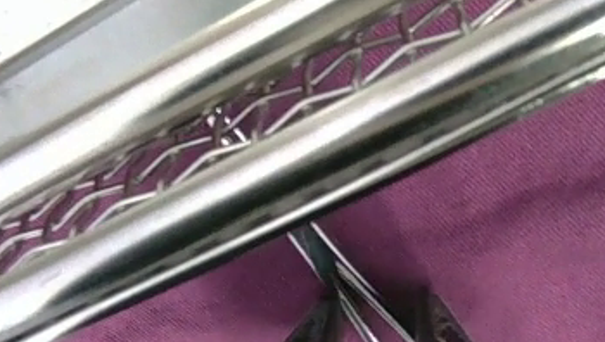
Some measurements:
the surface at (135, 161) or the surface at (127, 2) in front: the surface at (135, 161)
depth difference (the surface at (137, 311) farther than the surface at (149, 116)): 7.9 centimetres
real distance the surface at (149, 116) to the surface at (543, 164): 7.9 centimetres
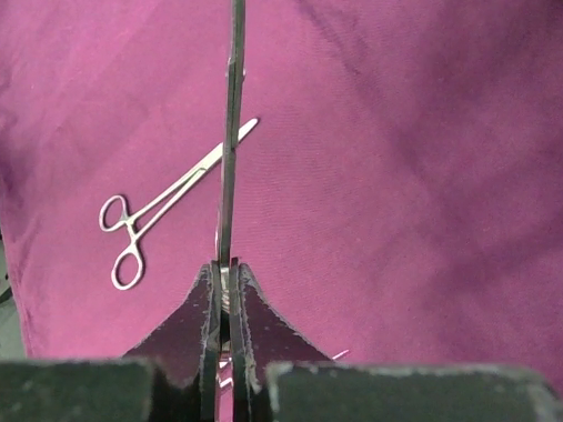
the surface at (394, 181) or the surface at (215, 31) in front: the surface at (394, 181)
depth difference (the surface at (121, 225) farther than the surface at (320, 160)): 7.5 centimetres
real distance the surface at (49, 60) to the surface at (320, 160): 30.5 centimetres
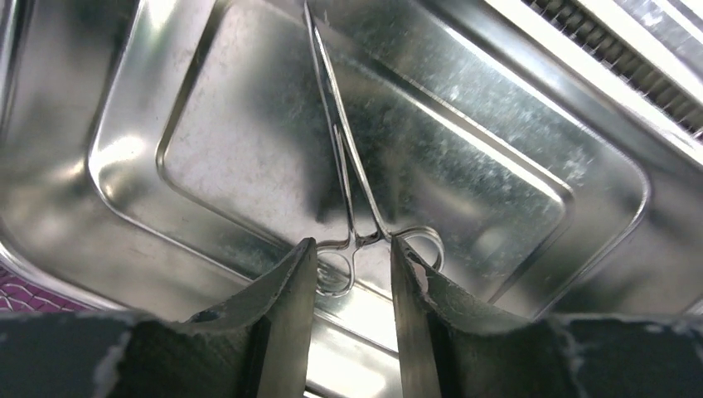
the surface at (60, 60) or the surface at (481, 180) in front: the surface at (60, 60)
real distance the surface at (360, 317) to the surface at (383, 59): 13.2 centimetres
